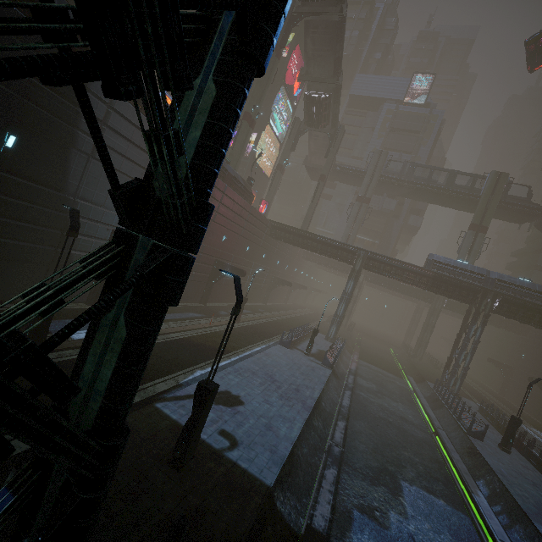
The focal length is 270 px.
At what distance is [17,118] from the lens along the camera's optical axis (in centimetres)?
1138

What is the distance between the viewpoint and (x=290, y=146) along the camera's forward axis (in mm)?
44875

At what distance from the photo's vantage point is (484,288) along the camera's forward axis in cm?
2830

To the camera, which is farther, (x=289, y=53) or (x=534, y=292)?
(x=289, y=53)

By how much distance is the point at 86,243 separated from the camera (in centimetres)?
1558

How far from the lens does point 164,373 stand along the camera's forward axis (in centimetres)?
1227

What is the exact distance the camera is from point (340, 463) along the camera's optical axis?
11211mm

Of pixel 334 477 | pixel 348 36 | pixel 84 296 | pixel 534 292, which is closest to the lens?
pixel 334 477

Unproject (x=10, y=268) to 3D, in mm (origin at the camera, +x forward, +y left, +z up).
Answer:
(12961, 12455, 101)

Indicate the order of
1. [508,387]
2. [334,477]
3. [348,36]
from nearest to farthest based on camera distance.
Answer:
[334,477]
[508,387]
[348,36]

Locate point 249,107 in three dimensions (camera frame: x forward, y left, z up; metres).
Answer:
(31.77, 2.53, 19.11)

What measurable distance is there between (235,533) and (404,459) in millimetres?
12510

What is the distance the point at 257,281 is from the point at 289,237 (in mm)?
8354

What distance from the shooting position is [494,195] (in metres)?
38.2

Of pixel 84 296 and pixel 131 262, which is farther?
pixel 84 296

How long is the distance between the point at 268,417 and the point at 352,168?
45395mm

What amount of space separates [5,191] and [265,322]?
2418cm

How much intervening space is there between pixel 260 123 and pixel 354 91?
107 feet

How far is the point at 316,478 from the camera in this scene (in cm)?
1083

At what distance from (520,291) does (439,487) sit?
23.4m

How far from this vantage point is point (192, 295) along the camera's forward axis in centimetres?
2705

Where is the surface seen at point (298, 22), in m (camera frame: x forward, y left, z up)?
(32.06, -3.26, 29.41)
